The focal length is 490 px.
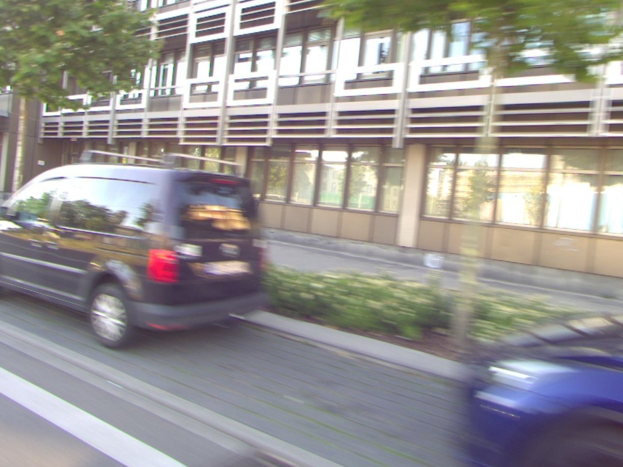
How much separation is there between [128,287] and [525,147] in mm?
11241

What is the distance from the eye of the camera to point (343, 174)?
16729 millimetres

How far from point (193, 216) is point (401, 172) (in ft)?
36.8

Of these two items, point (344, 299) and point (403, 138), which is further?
point (403, 138)

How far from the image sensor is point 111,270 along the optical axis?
16.1 ft

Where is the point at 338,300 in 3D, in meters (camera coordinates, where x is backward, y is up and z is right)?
(-6.43, -0.84, 0.36)

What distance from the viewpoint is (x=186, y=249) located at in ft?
15.4

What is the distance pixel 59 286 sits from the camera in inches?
215

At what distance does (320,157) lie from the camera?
16947mm

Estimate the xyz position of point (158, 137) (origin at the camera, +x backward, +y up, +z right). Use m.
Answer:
(-20.84, 3.84, -6.35)

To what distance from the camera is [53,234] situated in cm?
552

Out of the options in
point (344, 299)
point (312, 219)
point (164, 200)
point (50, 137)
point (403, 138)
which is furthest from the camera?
point (50, 137)

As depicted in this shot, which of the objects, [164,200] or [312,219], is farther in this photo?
[312,219]

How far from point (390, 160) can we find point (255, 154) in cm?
603

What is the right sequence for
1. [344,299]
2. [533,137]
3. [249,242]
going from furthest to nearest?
[533,137] > [344,299] > [249,242]

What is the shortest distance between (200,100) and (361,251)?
32.9 feet

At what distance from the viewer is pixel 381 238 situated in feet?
49.9

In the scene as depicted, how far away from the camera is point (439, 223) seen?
14.0 m

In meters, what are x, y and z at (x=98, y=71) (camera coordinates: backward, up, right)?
(-11.71, 3.61, -4.93)

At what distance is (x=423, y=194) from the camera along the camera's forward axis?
1449 cm

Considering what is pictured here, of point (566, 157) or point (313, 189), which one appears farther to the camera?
point (313, 189)

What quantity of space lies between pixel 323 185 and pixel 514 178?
23.8 feet

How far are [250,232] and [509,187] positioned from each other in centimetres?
1522
